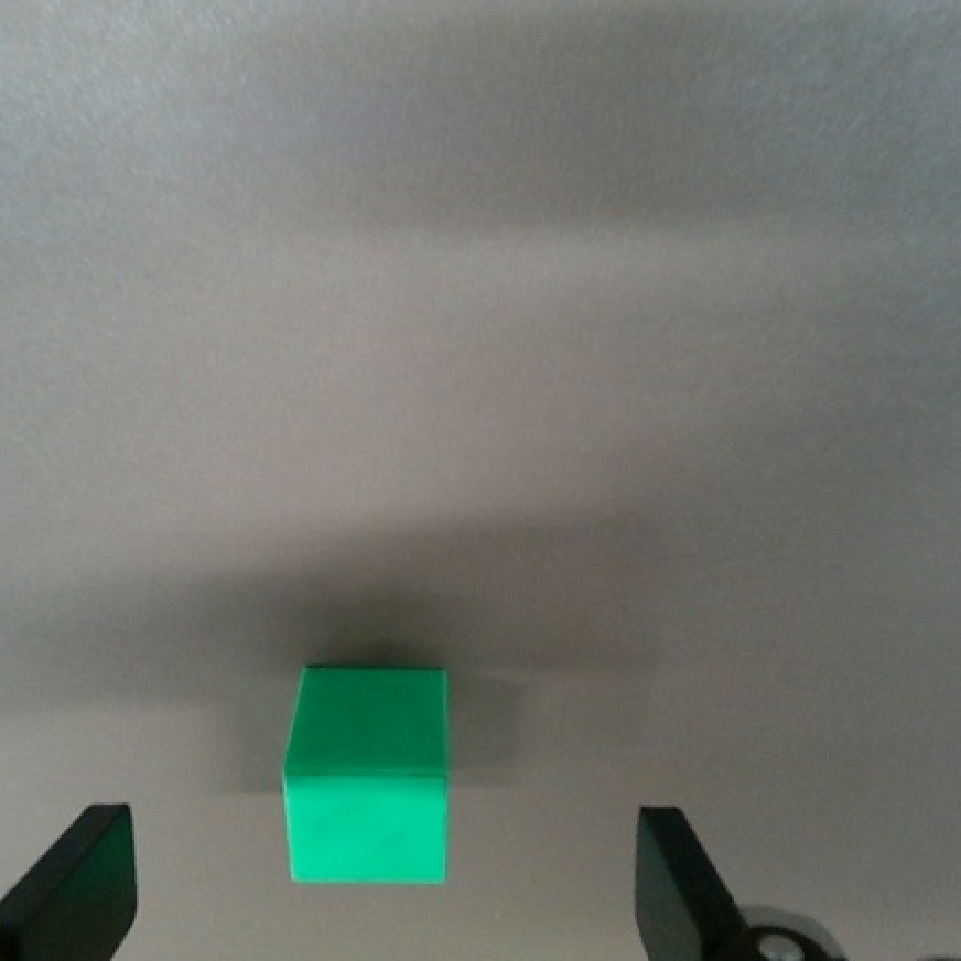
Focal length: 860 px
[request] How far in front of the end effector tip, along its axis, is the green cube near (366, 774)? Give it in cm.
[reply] 0.9 cm
